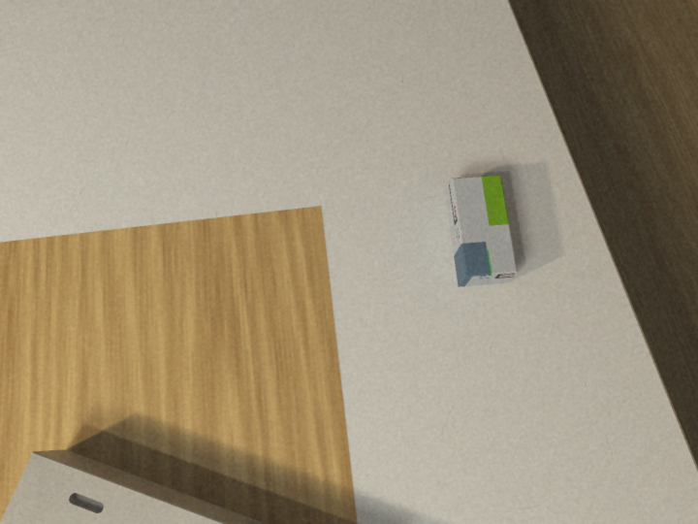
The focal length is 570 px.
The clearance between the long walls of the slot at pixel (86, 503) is 0.2 inches.
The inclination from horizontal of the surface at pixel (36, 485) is 0 deg.
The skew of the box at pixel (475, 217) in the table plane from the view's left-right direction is 85 deg.
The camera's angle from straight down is 17 deg.
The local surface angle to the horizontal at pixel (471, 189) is 0 deg.
